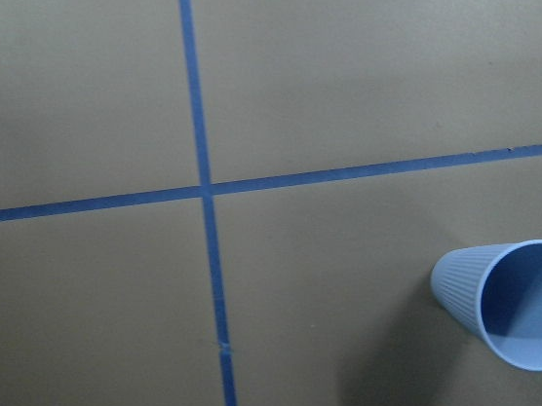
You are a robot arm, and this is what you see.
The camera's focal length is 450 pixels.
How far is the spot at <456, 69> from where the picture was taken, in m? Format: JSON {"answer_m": 0.399}
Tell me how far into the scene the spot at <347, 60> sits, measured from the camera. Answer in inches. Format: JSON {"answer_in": 15.6}
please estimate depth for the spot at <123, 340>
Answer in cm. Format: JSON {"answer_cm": 38.1}
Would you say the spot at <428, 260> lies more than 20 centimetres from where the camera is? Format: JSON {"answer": true}
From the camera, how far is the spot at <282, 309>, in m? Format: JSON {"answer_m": 0.386}
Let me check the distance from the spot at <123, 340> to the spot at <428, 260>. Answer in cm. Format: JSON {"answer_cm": 27.0}
